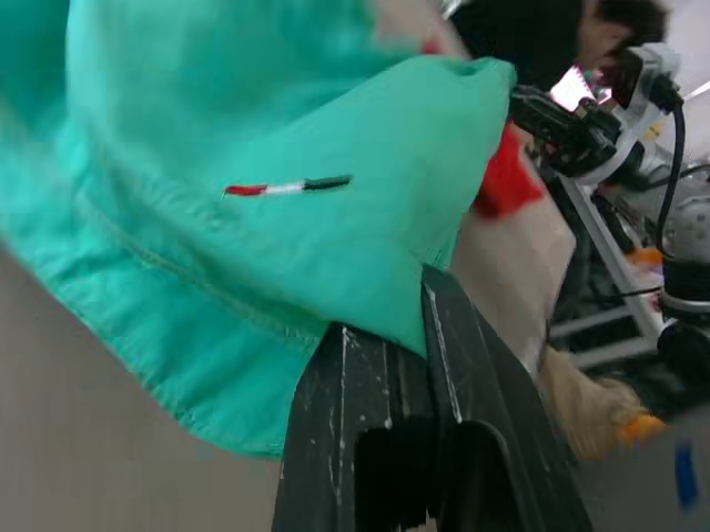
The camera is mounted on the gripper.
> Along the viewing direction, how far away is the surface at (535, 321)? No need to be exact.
It's 0.41 m away.
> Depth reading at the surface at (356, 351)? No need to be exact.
0.06 m or so.
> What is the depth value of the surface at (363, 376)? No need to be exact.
I'd estimate 0.06 m.
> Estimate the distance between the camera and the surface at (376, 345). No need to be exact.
I'd say 0.06 m.
